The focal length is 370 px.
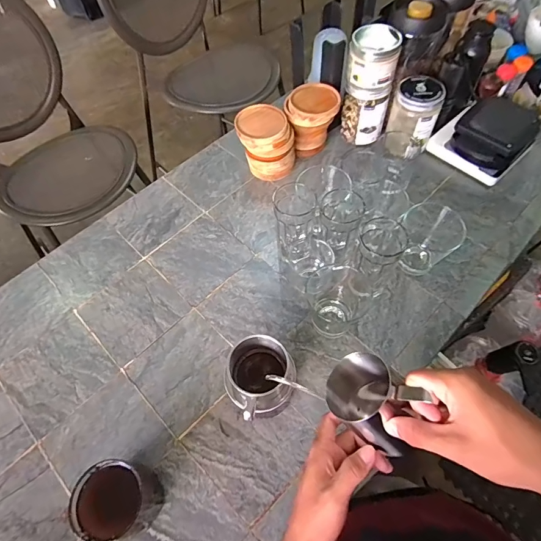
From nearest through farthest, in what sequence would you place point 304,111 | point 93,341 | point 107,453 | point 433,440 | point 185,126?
point 433,440, point 107,453, point 93,341, point 304,111, point 185,126

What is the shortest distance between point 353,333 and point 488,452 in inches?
13.06

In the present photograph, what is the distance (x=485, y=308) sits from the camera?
3.548 feet

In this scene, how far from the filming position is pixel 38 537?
48.6 cm

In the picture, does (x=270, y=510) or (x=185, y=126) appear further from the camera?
(x=185, y=126)

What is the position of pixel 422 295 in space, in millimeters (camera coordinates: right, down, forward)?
(262, 43, 639)

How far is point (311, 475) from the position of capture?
1.226 ft

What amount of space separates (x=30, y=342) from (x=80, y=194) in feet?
3.74

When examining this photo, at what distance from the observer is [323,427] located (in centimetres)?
41.2

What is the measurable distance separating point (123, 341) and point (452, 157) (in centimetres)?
73.5

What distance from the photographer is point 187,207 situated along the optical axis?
30.07 inches

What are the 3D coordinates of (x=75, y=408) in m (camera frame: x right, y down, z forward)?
(-0.299, 0.212, 0.569)

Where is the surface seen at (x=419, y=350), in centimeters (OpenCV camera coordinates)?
(23.7, 12.8, 59.0)

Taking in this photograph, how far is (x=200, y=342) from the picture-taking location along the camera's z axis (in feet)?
2.01

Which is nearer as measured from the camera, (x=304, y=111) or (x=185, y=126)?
(x=304, y=111)

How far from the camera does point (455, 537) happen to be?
355mm

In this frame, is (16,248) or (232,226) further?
(16,248)

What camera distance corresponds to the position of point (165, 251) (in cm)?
71.2

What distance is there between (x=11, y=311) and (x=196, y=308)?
0.33 meters

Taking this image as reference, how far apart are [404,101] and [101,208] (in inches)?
33.74

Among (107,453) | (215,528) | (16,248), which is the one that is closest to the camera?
(215,528)

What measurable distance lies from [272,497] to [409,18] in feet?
2.73

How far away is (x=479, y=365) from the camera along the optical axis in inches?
42.84
